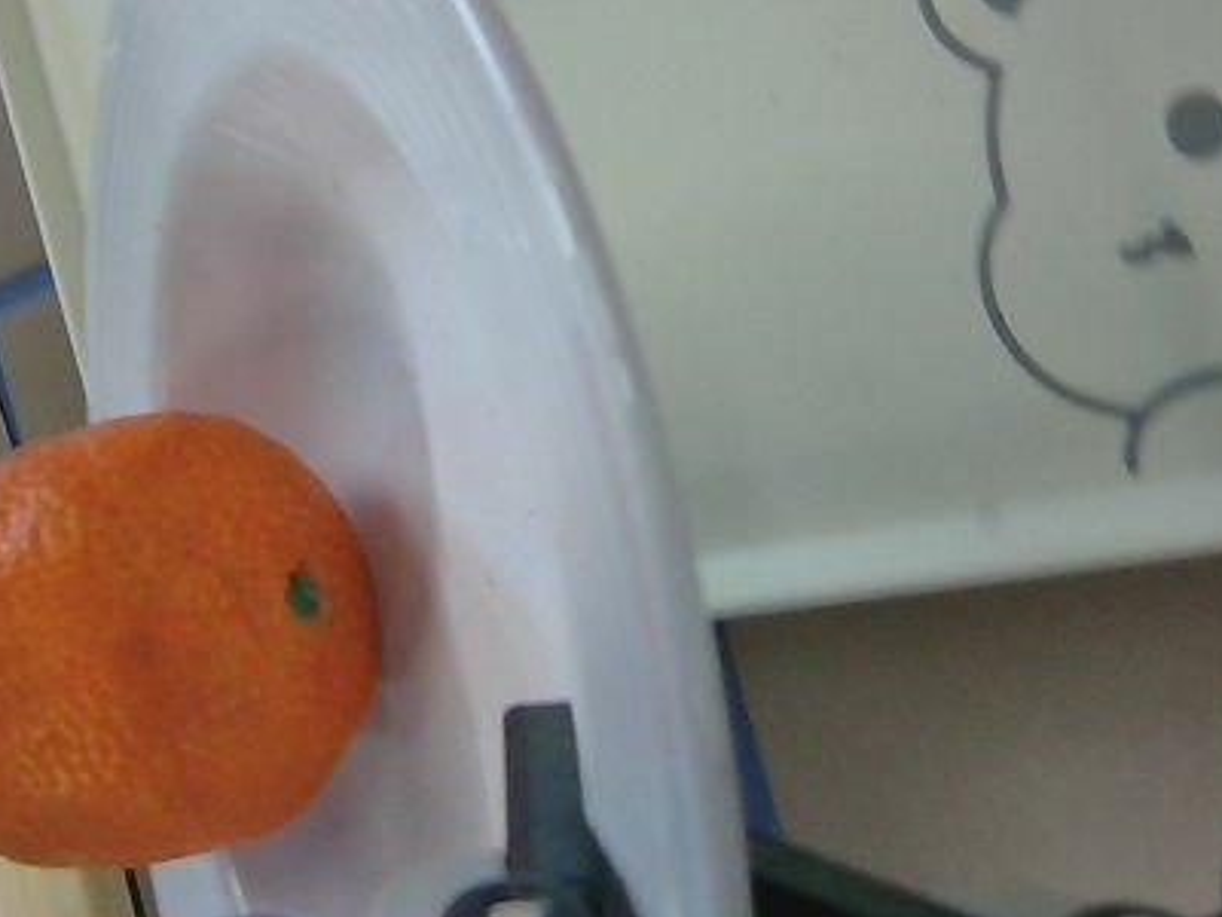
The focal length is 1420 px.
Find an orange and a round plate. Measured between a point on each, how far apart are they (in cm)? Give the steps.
Orange: at (129, 637), depth: about 21.1 cm
Round plate: at (346, 255), depth: about 25.1 cm
Difference in the image plane: about 6.4 cm
Depth difference = 25.1 - 21.1 = 4.0 cm
Straight-line distance = sqrt(difference in the image plane^2 + depth difference^2) = sqrt(6.4^2 + 4.0^2) = 7.5 cm
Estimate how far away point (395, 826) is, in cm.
23.0
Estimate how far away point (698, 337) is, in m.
0.280
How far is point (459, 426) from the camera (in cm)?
21.5
